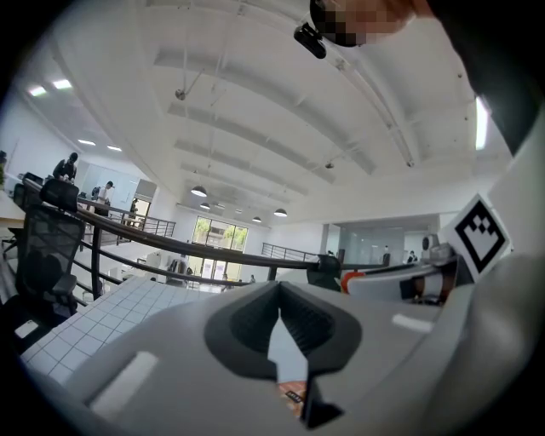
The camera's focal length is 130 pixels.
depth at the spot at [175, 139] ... 333.4 centimeters.
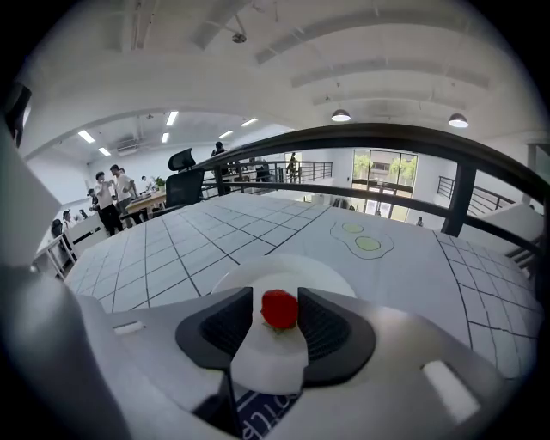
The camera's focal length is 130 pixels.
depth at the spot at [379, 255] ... 17.3 centimeters.
